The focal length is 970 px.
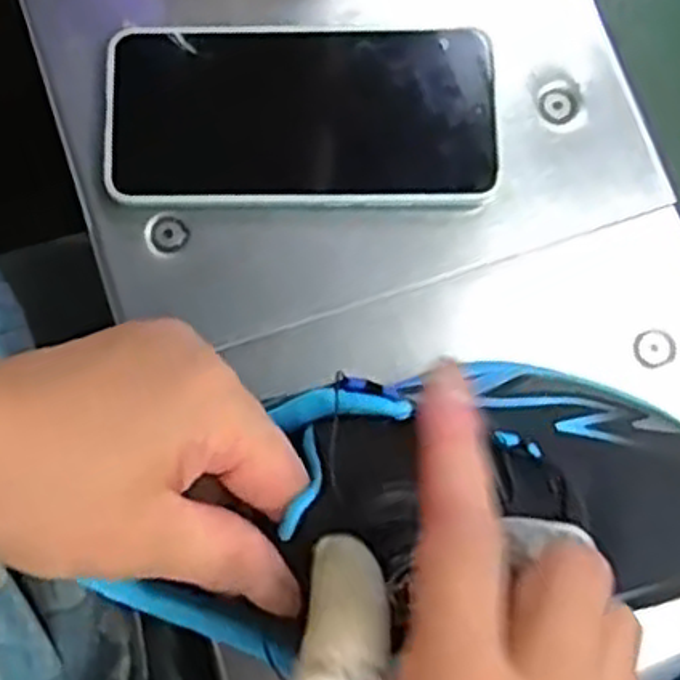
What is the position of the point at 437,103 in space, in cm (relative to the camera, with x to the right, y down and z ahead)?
(4.0, -9.8, 39.9)

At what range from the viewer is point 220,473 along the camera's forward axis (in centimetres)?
26.4

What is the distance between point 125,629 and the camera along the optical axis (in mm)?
404

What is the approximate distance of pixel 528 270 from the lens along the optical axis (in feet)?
1.355

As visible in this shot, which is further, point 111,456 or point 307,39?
point 307,39

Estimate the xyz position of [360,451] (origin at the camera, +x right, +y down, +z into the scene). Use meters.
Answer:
(0.005, 0.032, 0.290)

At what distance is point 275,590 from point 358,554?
0.029 m

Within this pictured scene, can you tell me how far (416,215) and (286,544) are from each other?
0.575 feet

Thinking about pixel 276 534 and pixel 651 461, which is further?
pixel 651 461

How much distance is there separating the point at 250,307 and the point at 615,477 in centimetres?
16.1

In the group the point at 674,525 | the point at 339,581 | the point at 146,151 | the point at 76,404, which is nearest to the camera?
the point at 76,404

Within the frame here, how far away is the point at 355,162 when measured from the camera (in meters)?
0.389

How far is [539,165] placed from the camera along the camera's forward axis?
41.5cm

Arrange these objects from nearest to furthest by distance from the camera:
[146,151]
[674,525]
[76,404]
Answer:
[76,404]
[674,525]
[146,151]

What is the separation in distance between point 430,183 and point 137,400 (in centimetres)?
19.1

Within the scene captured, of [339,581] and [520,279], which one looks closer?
[339,581]

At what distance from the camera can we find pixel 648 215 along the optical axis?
414 millimetres

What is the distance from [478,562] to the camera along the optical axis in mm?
243

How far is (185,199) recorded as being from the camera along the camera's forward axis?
38.5cm

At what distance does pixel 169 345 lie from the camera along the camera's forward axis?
0.258 meters

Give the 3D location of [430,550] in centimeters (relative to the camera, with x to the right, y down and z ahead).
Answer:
(2.1, 5.1, 24.5)

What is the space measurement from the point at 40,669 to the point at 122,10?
261 millimetres
